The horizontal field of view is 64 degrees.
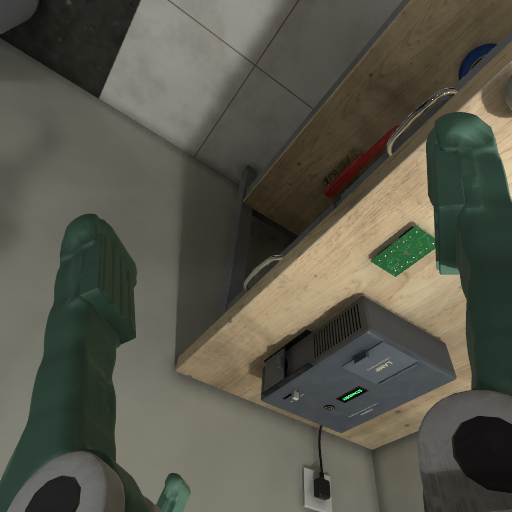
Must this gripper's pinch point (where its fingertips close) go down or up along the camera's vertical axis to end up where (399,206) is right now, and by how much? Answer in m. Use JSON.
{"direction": "up", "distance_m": 0.054}

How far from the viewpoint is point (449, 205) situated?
90 mm

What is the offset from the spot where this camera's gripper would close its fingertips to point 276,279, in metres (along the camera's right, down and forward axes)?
(0.032, 0.058, 0.567)

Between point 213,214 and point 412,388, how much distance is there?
2.786ft

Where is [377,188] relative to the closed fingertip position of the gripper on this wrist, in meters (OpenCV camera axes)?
(0.166, -0.076, 0.431)

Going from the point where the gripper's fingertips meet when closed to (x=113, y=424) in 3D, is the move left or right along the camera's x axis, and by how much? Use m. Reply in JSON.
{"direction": "left", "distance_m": 0.036}

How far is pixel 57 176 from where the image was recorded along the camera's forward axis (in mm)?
1071

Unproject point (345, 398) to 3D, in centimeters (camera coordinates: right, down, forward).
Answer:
(17.2, 27.3, 78.3)

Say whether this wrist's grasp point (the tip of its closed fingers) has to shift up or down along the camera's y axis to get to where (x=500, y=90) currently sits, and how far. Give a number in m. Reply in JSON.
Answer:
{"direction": "up", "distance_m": 0.173}

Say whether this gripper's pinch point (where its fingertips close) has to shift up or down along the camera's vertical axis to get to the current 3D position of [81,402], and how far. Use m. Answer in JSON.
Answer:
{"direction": "down", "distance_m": 0.047}

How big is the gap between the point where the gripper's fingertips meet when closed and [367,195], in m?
0.472

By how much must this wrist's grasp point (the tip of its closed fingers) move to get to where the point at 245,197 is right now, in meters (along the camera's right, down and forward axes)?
(-0.037, -0.174, 1.199)

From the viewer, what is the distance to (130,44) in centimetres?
125.7

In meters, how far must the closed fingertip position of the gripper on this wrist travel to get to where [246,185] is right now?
1.302

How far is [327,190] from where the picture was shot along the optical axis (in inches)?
47.71

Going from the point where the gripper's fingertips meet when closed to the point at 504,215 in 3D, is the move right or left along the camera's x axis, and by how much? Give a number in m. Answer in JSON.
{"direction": "right", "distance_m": 0.049}

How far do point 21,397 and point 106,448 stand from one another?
0.770 metres

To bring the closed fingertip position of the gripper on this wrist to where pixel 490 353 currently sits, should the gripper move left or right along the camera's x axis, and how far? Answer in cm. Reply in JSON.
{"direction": "right", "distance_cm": 3.4}

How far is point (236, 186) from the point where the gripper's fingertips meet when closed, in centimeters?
145.2

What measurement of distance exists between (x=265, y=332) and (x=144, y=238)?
19.51 inches
